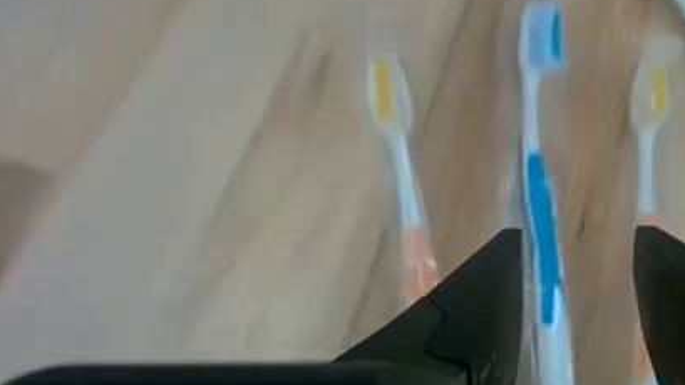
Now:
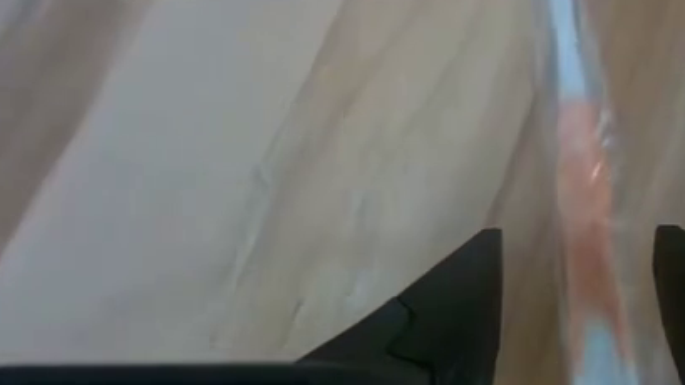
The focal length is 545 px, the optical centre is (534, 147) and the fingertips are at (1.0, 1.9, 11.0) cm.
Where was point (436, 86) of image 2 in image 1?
[309, 227]
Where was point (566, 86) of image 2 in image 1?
[407, 220]
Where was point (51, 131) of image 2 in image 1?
out of view
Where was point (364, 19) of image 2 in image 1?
[253, 179]
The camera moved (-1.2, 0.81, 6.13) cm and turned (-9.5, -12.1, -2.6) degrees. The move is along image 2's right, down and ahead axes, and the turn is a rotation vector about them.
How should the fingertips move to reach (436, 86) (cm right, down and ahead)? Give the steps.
Same point in image 1: (309, 227)
Lens distortion: small
Corrected for the turn = (309, 227) rotated by (9.5, 12.1, 2.6) degrees = (435, 127)
Parallax in y = 127 − 86 = 41 px
Pixels from centre = 127 − 147 = -20 px
Depth = (focal length × move down − pixels from centre × move ahead) / parallax = (545 × 0.81 − (-20) × 6.13) / 41 = (441.45 − (-122.6)) / 41 = 564.05 / 41 = 13.8 cm
Right of the camera = (x − centre x) × depth / focal length = (436 − 534) × 13.8 / 545 = -2.5 cm
Down from the camera = (y − centre y) × depth / focal length = (86 − 147) × 13.8 / 545 = -1.5 cm
Offset = (right, down, depth) − fingertips = (-2.5, -1.5, 13.8) − (1.0, 1.9, 11.0) = (-3.5, -3.4, 2.8) cm
Is that point where the fingertips would close? no
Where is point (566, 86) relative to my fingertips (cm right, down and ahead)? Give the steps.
Same point in image 1: (407, 220)
Lens distortion: small
Corrected for the turn = (407, 220) rotated by (9.5, 12.1, 2.6) degrees = (524, 125)
Parallax in x = 524 − 566 = -42 px
Pixels from centre = 524 − 534 = -10 px
Depth = (focal length × move right − pixels from centre × move ahead) / parallax = (545 × (-1.2) − (-10) × 6.13) / (-42) = (-654 − (-61.3)) / (-42) = -592.7 / (-42) = 14.1 cm
Right of the camera = (x − centre x) × depth / focal length = (566 − 534) × 14.1 / 545 = 0.8 cm
Down from the camera = (y − centre y) × depth / focal length = (86 − 147) × 14.1 / 545 = -1.6 cm
Offset = (right, down, depth) − fingertips = (0.8, -1.6, 14.1) − (1.0, 1.9, 11.0) = (-0.2, -3.5, 3.1) cm
Is that point where the fingertips would close? no
